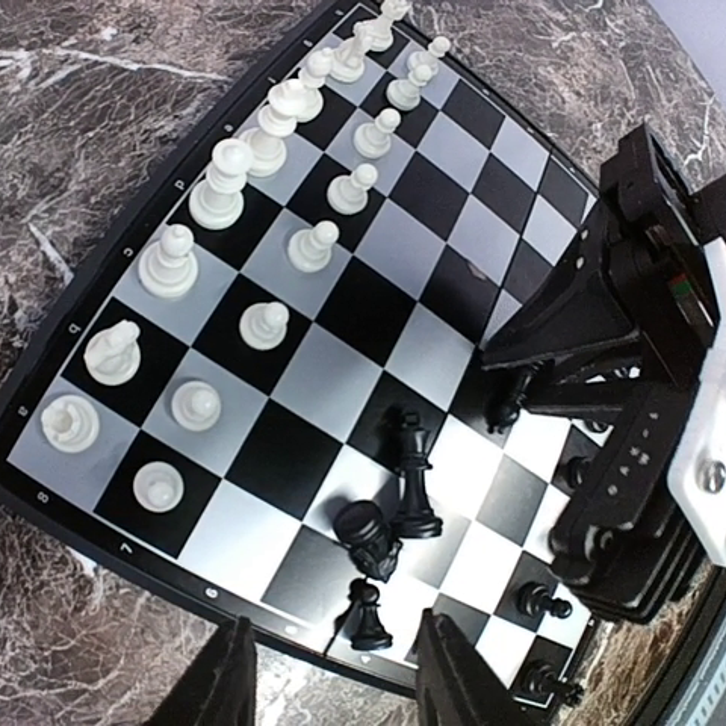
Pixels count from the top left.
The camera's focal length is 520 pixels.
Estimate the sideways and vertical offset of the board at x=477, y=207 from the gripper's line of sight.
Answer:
right 6.5 cm, up 6.2 cm
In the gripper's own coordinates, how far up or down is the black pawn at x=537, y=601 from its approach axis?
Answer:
down 8.5 cm
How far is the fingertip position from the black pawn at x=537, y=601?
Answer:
14.4 cm
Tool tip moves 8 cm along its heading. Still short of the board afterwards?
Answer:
yes
